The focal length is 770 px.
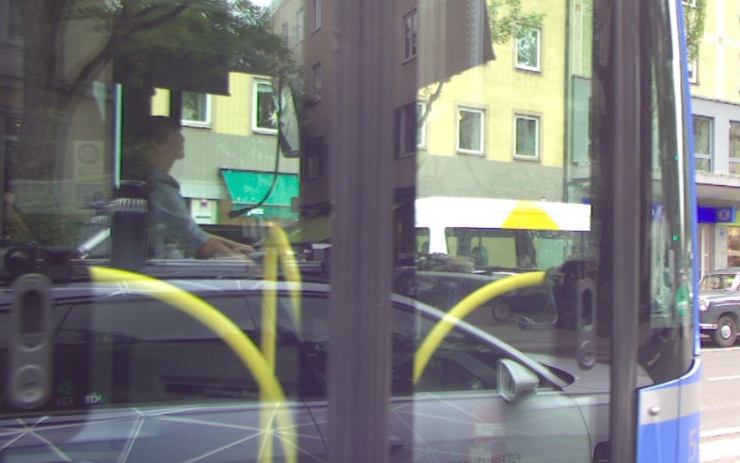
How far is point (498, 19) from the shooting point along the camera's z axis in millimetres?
1642

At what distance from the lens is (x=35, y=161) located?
51.1 inches

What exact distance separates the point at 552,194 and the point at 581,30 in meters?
0.40

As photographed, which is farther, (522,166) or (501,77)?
(501,77)

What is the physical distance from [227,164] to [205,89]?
133mm

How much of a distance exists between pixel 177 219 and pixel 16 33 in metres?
0.37

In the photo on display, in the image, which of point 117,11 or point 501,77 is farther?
point 501,77

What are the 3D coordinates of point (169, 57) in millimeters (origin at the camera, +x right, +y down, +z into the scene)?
(-336, -284, 1365)

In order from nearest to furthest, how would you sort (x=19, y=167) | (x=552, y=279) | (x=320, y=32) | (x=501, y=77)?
(x=19, y=167), (x=501, y=77), (x=552, y=279), (x=320, y=32)

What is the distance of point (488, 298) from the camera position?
1709 mm

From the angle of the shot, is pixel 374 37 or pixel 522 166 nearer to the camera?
pixel 522 166

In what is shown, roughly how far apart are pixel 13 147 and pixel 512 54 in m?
0.99

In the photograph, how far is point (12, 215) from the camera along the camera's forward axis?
4.38ft

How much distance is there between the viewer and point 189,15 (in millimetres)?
1393

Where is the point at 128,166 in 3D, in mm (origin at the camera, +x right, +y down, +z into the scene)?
(-412, -108, 1388)

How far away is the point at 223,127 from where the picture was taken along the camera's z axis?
4.67 feet

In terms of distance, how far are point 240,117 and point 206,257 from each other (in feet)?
0.81

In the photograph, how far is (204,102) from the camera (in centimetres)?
139

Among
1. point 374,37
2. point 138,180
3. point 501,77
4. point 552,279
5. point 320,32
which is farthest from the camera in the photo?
point 320,32

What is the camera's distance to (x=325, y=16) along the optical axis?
3.17 meters

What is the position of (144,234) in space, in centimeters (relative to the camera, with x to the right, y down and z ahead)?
(-40, 1, 143)

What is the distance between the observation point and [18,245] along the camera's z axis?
4.27 ft

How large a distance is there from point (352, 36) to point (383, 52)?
0.78 feet
